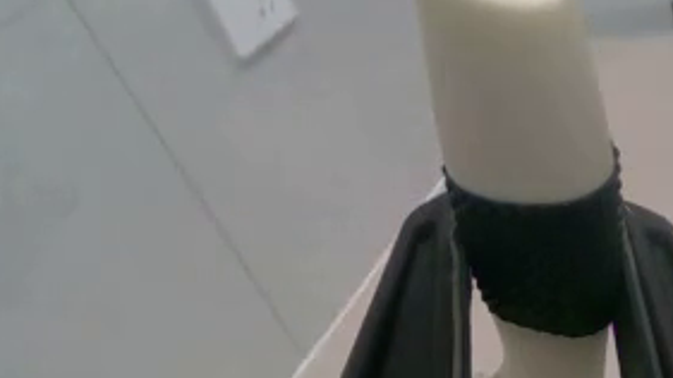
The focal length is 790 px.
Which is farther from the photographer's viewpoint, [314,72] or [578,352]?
[314,72]

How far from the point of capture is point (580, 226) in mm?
88

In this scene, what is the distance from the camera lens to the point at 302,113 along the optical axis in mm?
775

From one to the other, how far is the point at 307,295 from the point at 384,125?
0.700ft

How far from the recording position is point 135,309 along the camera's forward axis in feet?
2.10

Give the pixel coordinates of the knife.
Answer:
(520, 108)

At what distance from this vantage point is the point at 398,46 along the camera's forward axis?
2.917 ft

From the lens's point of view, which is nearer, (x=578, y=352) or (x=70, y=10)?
(x=578, y=352)

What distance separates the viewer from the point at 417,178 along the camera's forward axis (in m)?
0.92

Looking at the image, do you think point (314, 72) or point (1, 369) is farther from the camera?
point (314, 72)

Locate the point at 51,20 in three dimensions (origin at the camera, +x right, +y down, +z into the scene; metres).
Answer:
(-0.191, -0.114, 0.592)

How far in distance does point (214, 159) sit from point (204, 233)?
2.51 inches

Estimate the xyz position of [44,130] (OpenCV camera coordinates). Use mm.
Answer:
(-197, -38, 588)

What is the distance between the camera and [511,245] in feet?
0.30

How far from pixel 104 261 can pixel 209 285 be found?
10.1 centimetres

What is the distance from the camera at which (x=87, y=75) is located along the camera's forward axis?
61.2 cm

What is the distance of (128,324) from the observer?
2.080 feet
